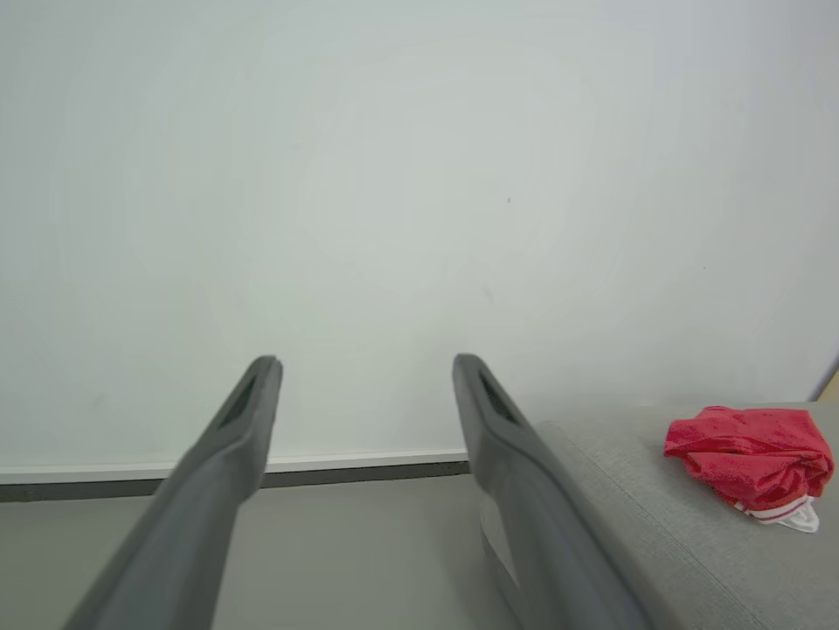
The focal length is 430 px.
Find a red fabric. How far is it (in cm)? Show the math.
Location: (754, 451)
Endpoints: (747, 508), (750, 409)
Apparent size = sqrt((750 - 747)**2 + (508 - 409)**2) = 99 px
Physical size ~ 11.0 cm
Depth = focal length * physical size / apparent size = 430 * 11.0 / 99 = 47.8 cm
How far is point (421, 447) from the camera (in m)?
0.899
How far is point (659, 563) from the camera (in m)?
0.445
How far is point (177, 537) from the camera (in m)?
0.063
